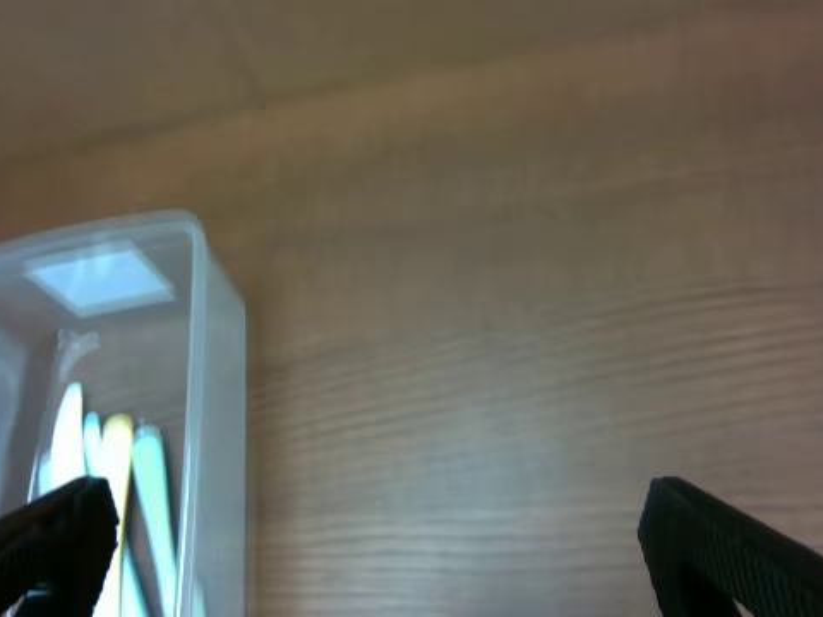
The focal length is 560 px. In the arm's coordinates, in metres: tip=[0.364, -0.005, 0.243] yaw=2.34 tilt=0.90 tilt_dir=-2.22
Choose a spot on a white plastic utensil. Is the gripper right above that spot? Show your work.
White plastic utensil: pixel (148, 461)
Going straight down, the gripper lands at: (454, 558)
Offset right in the image ≈ -0.200 m
Offset up in the image ≈ 0.059 m
Image right, in the arm's axes = (cos(yaw), sin(yaw)) = (cos(2.34), sin(2.34)) = (-0.696, 0.718)
Image up, in the arm's axes = (-sin(yaw), cos(yaw)) = (-0.718, -0.696)
Move = offset right × image right + offset up × image up = -0.200 × (-0.696, 0.718) + 0.059 × (-0.718, -0.696) = (0.097, -0.185) m
Target = tip + move = (0.364, -0.005) + (0.097, -0.185) = (0.461, -0.190) m
Distance to move = √(0.097² + (-0.185)²) = 0.209 m
Lined up (within 0.02 m)? 0.209 ≥ 0.02, so no
